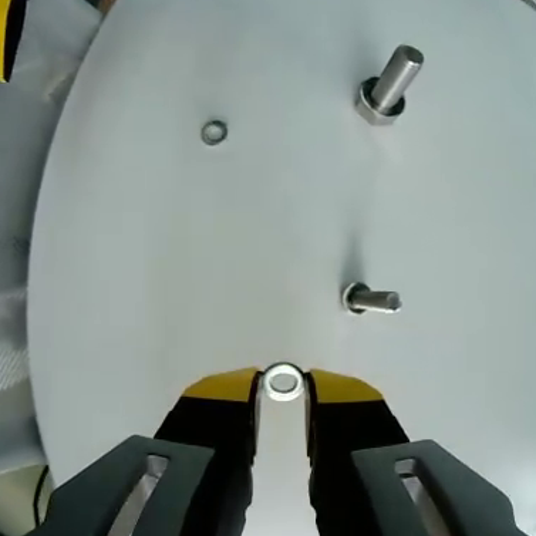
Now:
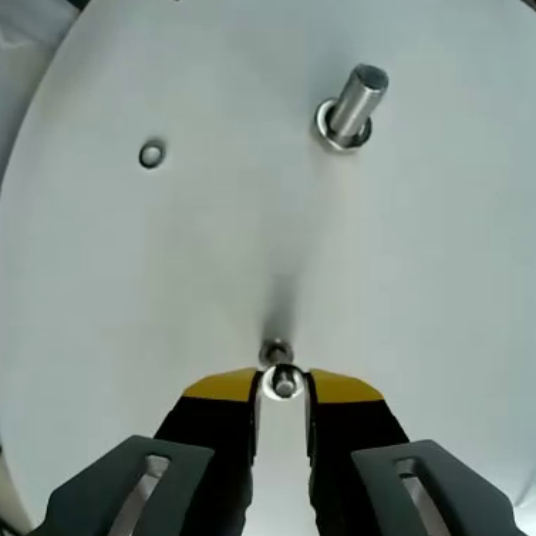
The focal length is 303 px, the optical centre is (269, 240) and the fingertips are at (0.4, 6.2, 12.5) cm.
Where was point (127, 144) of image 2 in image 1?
[186, 122]
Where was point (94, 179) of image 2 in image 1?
[154, 159]
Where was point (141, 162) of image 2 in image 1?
[203, 139]
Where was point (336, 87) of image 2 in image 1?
[373, 66]
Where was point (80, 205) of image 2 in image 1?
[140, 185]
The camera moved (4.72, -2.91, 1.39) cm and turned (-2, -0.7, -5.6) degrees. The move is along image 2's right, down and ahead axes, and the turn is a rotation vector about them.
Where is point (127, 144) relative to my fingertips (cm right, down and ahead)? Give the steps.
Same point in image 1: (186, 122)
Lens distortion: too large to triangulate
Estimated depth ≈ 17.9 cm
Right of the camera ≈ -9.5 cm
Down from the camera ≈ -6.4 cm
From the fingertips = (right, down, depth) − fingertips = (-9.5, -6.4, 17.9) − (0.4, 6.2, 12.5) = (-9.9, -12.6, 5.4) cm
Would closing now pinch that exact spot? no
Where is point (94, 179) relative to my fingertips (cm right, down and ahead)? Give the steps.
Same point in image 1: (154, 159)
Lens distortion: too large to triangulate
Estimated depth ≈ 17.5 cm
Right of the camera ≈ -11.7 cm
Down from the camera ≈ -4.0 cm
From the fingertips = (right, down, depth) − fingertips = (-11.7, -4.0, 17.5) − (0.4, 6.2, 12.5) = (-12.1, -10.2, 5.0) cm
Would closing now pinch that exact spot? no
